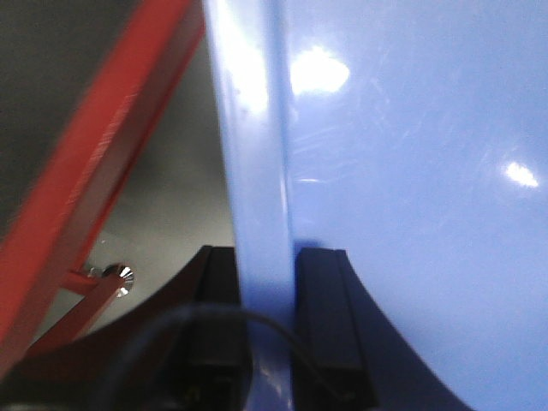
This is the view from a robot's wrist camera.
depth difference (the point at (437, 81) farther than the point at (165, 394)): 5.0 cm
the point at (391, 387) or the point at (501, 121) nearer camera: The point at (391, 387)
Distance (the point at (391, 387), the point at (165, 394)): 3.7 cm
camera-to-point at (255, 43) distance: 7.7 cm
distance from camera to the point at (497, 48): 12.0 cm
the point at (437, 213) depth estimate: 13.5 cm
